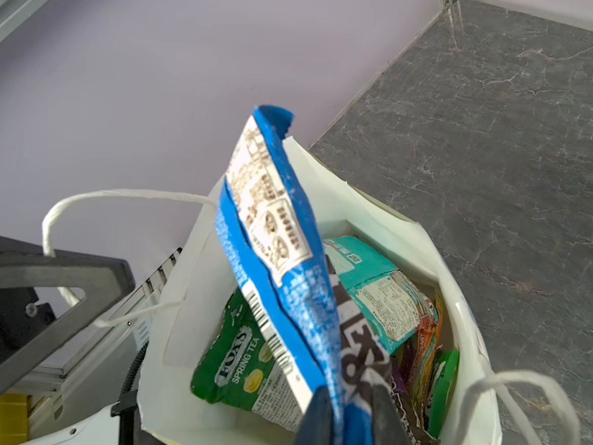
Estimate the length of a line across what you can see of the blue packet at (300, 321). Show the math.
Actual size ≈ 2.9 cm
Endpoints: (263, 335), (353, 302)
Size in the image = sqrt((353 - 263)^2 + (335 - 302)^2) = 96 px
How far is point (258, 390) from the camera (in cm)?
26.0
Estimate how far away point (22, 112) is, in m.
0.41
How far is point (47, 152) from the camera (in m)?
0.44
